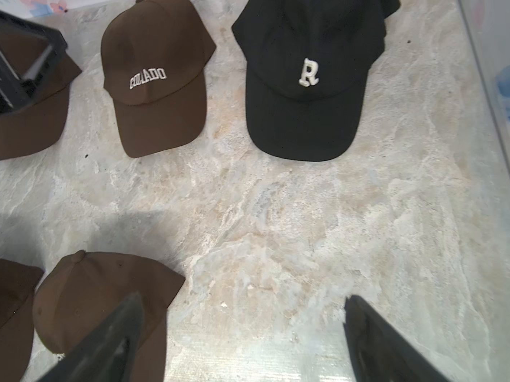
> In the wrist camera's image, what's the vertical gap between the black cap located at <309, 26> and the gripper's pointing direction?
up: 101 mm
> How far in front of the tool tip does the black cap located at <309, 26> sit along the gripper's pointing direction, ignoring sideways offset?
roughly 262 mm
> In this wrist-cam shot, is the fabric located at <92, 279> on the left or the right side of the fingers?
left
> What's the camera depth reading for the fabric located at <92, 279>?
roughly 273 mm
> In the gripper's frame, what's the up/down move from the current aim to the brown cap located at <157, 44>?
up: 82 mm
> The brown cap located at <157, 44>: how far in front of the fingers, along the direction the hand points?
roughly 365 mm
